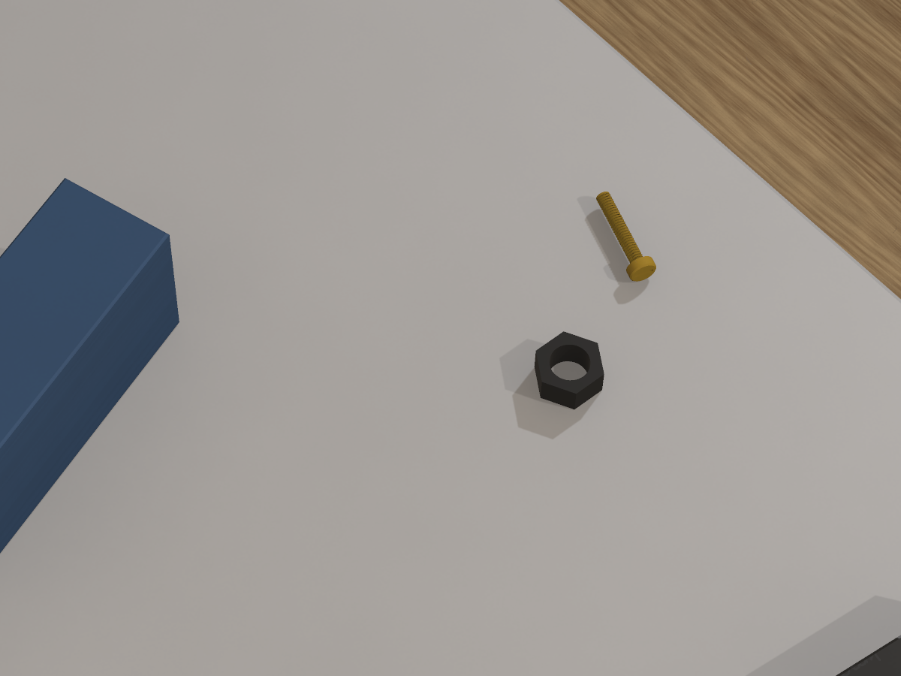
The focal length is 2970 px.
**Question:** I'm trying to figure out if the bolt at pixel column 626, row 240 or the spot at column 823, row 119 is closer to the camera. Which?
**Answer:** The bolt at pixel column 626, row 240

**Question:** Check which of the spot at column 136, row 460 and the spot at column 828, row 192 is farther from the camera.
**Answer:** The spot at column 828, row 192

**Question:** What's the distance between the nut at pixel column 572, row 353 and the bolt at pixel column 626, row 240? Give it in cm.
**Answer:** 3.7 centimetres

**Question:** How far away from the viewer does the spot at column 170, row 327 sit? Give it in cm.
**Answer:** 76.4 centimetres

